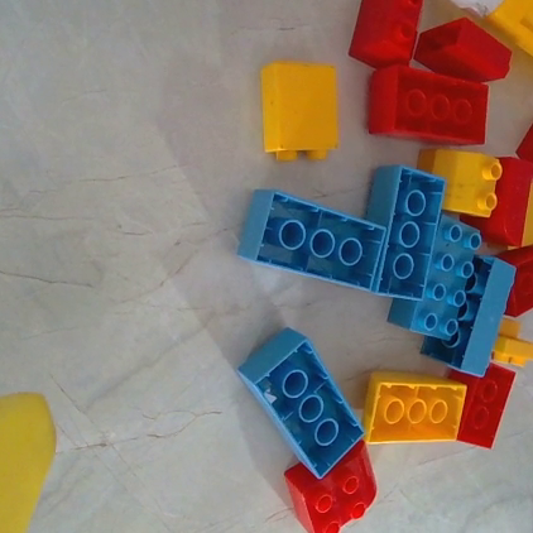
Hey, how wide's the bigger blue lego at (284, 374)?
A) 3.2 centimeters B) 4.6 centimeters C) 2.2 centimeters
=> A
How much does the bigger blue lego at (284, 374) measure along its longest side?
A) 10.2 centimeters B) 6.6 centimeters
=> B
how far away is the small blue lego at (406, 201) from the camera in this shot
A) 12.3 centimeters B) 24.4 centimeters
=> B
